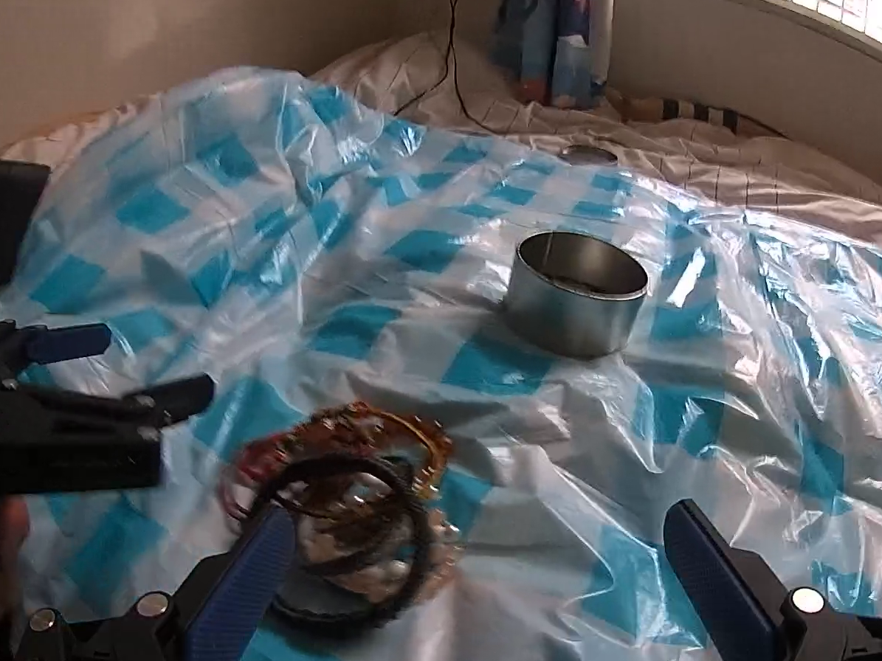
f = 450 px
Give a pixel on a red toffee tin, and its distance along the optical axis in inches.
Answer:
not in this picture
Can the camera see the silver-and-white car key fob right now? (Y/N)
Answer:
N
